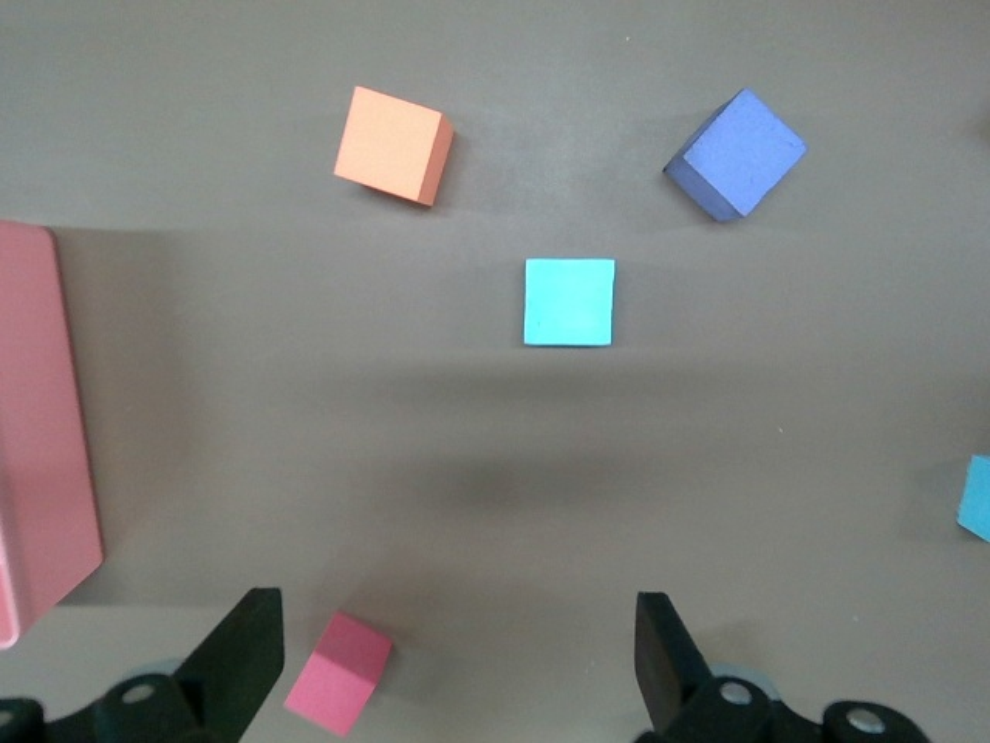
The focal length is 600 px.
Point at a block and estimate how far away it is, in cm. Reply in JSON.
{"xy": [740, 154], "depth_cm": 39.1}
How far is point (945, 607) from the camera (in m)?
0.511
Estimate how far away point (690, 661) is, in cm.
11.6
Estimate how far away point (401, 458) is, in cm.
50.6
